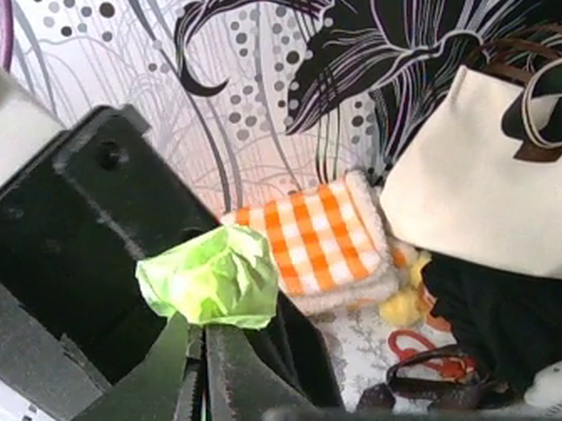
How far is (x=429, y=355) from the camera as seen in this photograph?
70.4 cm

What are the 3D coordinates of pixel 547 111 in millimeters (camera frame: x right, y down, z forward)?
(271, -101, 705)

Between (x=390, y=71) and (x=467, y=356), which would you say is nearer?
(x=467, y=356)

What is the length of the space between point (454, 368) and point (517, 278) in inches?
4.44

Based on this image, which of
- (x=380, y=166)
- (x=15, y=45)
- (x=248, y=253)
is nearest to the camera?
(x=248, y=253)

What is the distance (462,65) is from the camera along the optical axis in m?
0.797

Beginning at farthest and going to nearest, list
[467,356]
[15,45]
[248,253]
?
[467,356] → [15,45] → [248,253]

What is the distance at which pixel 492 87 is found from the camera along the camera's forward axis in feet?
2.456

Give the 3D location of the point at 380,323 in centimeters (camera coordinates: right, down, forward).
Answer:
(11.4, 13.2, 77.2)

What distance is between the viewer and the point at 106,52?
662 millimetres

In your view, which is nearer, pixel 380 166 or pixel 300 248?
pixel 300 248

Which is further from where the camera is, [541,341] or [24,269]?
[541,341]

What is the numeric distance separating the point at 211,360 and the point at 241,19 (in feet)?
2.024

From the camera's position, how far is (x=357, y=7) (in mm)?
710

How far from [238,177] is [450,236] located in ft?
0.868

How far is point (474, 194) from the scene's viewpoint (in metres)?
0.740

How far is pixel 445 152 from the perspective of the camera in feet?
2.502

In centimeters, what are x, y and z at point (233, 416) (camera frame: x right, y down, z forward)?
(-0.6, 2.7, 8.2)

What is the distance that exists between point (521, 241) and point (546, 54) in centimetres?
19.9

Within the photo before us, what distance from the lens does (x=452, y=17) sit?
2.465 ft

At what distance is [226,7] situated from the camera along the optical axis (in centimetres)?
66.8

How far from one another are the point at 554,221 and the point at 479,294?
100mm

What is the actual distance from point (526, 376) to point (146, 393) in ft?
2.100
